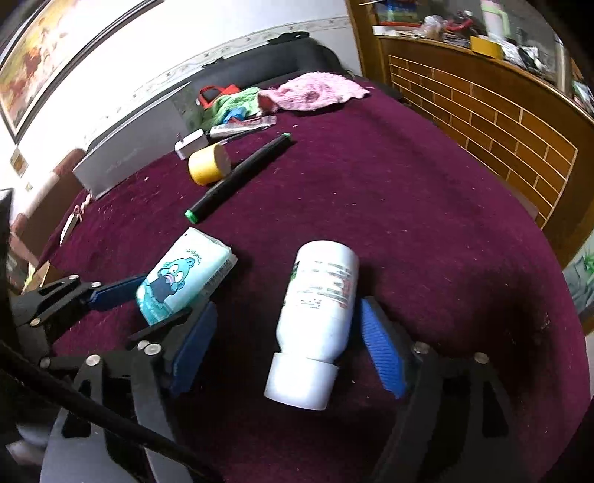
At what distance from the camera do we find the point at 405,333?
0.076 metres

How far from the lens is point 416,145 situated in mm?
182

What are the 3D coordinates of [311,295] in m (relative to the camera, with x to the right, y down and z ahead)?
(0.011, 0.022, 0.097)

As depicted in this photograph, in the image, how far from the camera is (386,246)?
0.135 meters

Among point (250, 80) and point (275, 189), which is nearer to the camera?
point (275, 189)

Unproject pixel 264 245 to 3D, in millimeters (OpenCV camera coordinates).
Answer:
(-15, 1, 163)

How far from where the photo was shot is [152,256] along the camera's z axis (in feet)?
0.637

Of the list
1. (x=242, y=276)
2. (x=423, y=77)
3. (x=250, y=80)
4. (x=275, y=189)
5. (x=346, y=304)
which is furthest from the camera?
(x=250, y=80)

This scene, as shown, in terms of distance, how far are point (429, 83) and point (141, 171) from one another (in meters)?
0.965

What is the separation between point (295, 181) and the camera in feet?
0.650

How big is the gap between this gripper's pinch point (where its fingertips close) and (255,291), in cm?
2.5

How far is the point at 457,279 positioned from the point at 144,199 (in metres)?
0.356

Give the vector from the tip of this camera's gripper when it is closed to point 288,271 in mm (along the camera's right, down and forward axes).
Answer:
(1, -20, 15)

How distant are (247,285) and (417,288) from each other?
105mm

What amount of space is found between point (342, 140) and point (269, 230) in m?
0.134

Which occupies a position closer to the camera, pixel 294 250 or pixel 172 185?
pixel 294 250

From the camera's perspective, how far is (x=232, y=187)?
0.698ft

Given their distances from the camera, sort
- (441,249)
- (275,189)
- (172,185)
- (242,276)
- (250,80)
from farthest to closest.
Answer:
1. (250,80)
2. (172,185)
3. (275,189)
4. (242,276)
5. (441,249)

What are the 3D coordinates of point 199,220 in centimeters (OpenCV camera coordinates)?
(-8.0, -2.3, 20.2)

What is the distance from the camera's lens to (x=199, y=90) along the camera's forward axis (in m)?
1.037

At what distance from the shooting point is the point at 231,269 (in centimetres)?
15.8

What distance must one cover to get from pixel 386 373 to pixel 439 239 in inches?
3.84

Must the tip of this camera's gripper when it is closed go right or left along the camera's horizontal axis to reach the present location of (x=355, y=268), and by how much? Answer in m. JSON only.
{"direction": "right", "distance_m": 0.033}

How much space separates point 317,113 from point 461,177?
215 mm

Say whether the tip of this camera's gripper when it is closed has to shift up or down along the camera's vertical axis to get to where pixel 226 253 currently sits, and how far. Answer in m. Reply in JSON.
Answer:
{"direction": "up", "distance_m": 0.031}

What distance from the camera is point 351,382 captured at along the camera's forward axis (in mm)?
94
